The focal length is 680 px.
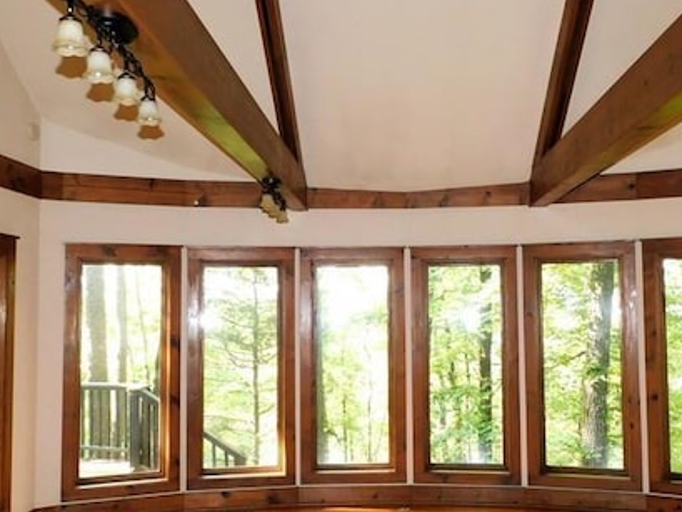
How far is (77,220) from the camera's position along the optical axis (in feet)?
17.9

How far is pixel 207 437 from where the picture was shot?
5.73m

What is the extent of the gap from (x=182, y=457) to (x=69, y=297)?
1581mm

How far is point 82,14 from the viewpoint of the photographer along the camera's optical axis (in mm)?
2291

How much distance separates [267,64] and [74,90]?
5.01 ft

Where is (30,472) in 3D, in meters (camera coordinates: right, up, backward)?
(-2.35, -1.65, -5.20)

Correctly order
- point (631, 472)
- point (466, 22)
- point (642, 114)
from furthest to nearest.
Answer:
point (631, 472) > point (466, 22) > point (642, 114)

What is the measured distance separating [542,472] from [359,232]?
2549 mm

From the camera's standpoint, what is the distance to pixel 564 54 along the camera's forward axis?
445 cm

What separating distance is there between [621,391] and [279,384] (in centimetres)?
283

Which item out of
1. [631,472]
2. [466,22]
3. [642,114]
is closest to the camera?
[642,114]

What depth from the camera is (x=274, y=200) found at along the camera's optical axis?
493 cm

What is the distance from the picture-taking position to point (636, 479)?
5.31 meters

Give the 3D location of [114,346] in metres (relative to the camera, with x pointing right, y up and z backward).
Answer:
(-1.83, -0.73, -5.54)

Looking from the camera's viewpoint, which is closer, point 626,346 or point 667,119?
point 667,119

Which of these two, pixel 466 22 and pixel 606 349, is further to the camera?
pixel 606 349

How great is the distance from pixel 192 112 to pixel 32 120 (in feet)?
8.51

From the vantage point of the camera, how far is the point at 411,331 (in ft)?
19.2

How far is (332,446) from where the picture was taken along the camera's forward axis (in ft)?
19.3

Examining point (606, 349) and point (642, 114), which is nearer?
point (642, 114)

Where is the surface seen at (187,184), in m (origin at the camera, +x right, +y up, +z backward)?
(-1.28, 0.60, -5.72)

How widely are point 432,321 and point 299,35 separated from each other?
8.75 feet

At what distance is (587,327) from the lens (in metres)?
5.58
